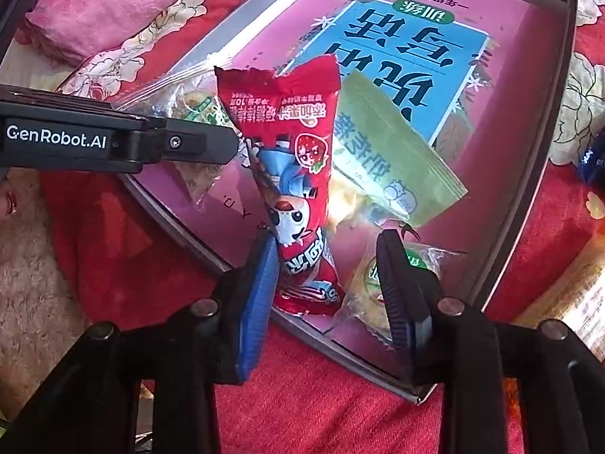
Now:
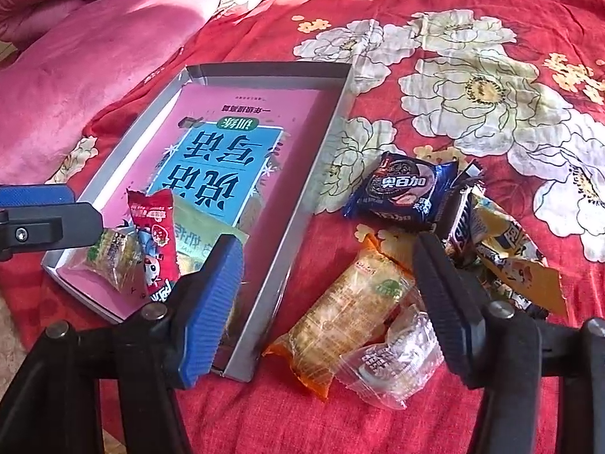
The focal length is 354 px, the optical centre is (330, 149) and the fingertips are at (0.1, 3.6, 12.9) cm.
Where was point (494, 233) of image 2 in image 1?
out of view
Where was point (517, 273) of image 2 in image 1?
out of view
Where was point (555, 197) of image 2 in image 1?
out of view
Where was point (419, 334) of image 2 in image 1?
out of view
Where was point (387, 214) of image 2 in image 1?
out of view
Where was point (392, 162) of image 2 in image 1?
out of view
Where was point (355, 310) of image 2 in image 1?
[600, 317]
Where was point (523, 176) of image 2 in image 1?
out of view
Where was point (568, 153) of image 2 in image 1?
out of view
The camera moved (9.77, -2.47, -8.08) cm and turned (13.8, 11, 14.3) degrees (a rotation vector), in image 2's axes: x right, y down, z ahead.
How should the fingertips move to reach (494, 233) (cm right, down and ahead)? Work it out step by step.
Same point in image 1: out of view, so can't triangulate
Estimated depth ~ 19.0 cm
Right of the camera ~ 9.8 cm
Down from the camera ~ 5.0 cm
From the fingertips = (right, down, depth) - fingertips = (9.8, 5.0, 19.0) - (0.1, 3.6, 12.9) = (9.7, 1.4, 6.1) cm
Would closing now pinch that exact spot? no
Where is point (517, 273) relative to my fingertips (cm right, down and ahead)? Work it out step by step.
Same point in image 1: out of view, so can't triangulate
Estimated depth ~ 15.1 cm
Right of the camera ~ 9.4 cm
Down from the camera ~ 6.2 cm
From the fingertips = (right, down, depth) - fingertips = (9.4, 6.2, 15.1) - (0.1, 3.6, 12.9) = (9.3, 2.6, 2.2) cm
Would closing now pinch that exact spot? no
